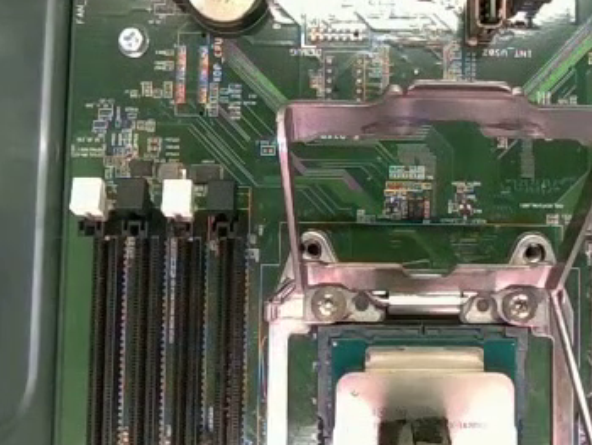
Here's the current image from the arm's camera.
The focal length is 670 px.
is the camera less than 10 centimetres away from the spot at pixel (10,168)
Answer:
no
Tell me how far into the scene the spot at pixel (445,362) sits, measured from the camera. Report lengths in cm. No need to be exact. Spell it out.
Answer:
sixteen centimetres
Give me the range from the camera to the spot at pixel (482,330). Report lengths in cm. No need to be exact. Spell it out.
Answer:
sixteen centimetres
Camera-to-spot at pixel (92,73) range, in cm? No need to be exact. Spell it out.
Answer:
eighteen centimetres
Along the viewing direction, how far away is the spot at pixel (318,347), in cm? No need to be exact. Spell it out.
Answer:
seventeen centimetres
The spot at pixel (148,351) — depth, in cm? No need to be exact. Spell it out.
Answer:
seventeen centimetres
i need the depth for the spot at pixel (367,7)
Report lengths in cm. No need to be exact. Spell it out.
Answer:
seventeen centimetres
